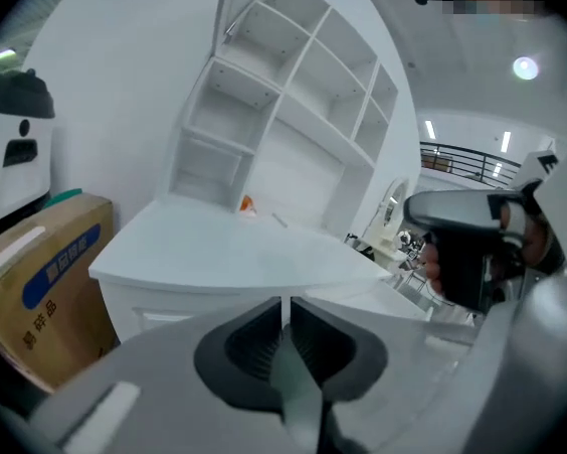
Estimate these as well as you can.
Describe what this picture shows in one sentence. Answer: A wide-angle view from a gripper with dark jaws looks towards a white desk with open shelves above it, with a cardboard box on the left and a hand holding a dark device on the right.
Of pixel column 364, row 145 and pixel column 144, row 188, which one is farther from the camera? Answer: Pixel column 364, row 145.
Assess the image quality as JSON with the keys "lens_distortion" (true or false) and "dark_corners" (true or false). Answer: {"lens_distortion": true, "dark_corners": true}
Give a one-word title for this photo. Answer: Workspace
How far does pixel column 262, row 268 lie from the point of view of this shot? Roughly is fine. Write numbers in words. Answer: Thirteen inches.
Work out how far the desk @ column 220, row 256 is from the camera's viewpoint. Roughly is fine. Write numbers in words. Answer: Twelve inches.
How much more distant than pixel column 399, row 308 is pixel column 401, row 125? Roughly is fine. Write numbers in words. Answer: Twenty-three inches.
